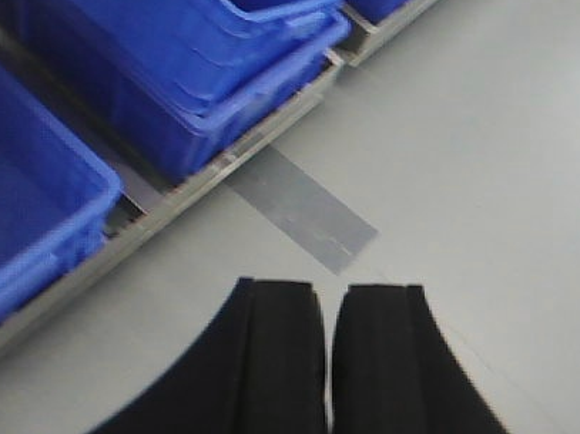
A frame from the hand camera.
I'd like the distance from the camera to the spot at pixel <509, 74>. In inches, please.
Estimated at 68.6 in.

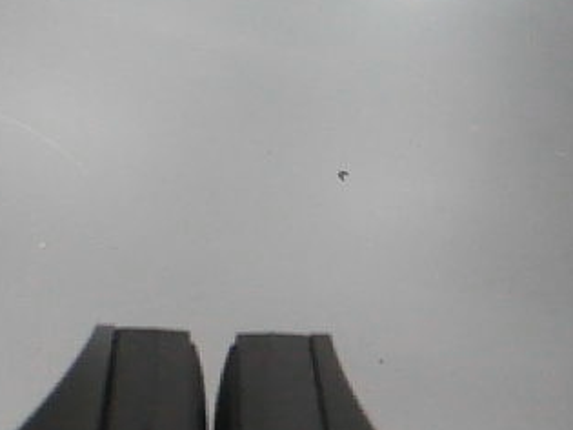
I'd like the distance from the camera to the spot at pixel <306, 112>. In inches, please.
Estimated at 64.2 in.

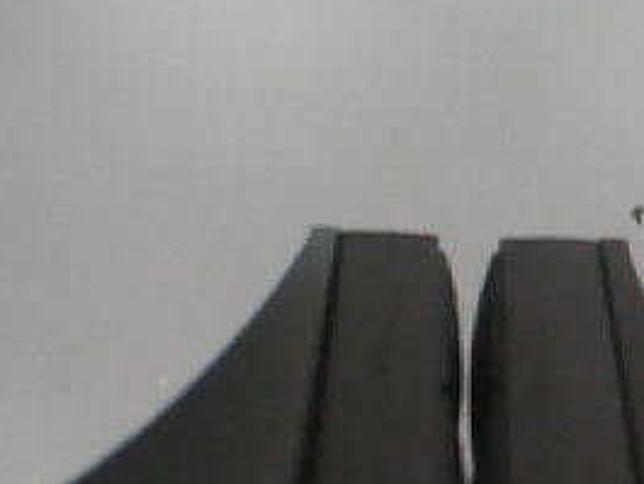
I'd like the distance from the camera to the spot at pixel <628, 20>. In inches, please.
Estimated at 56.6 in.

